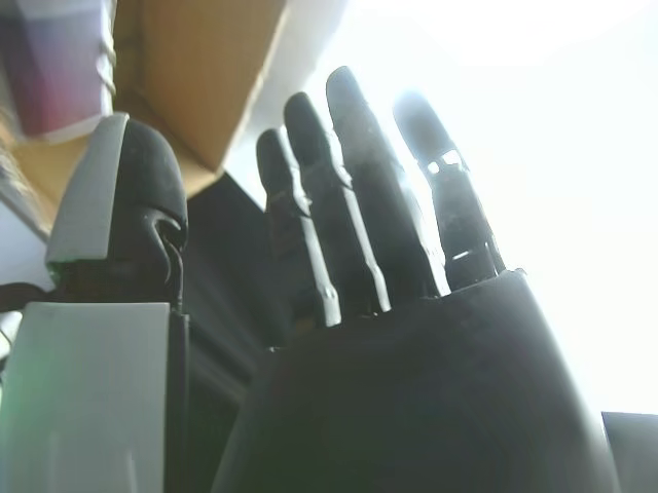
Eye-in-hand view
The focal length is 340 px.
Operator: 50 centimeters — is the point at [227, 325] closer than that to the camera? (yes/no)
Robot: No
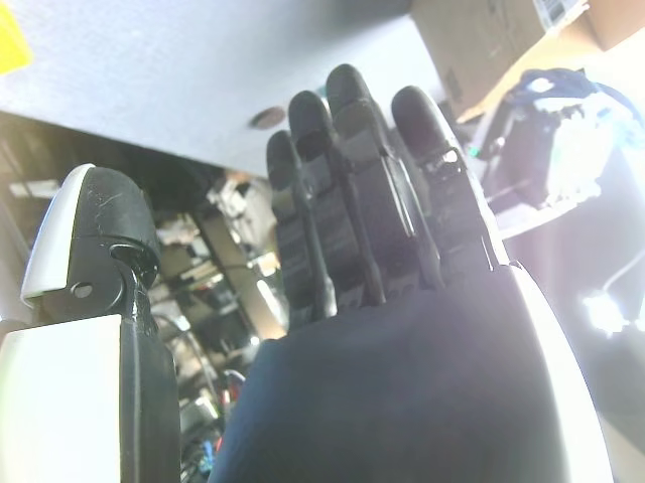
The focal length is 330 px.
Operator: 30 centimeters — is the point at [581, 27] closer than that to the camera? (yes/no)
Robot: No
